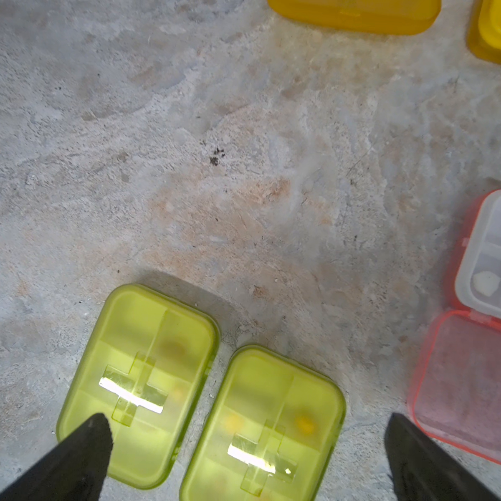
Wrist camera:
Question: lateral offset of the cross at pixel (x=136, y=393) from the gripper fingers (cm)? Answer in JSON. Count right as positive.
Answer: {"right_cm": -6.1}

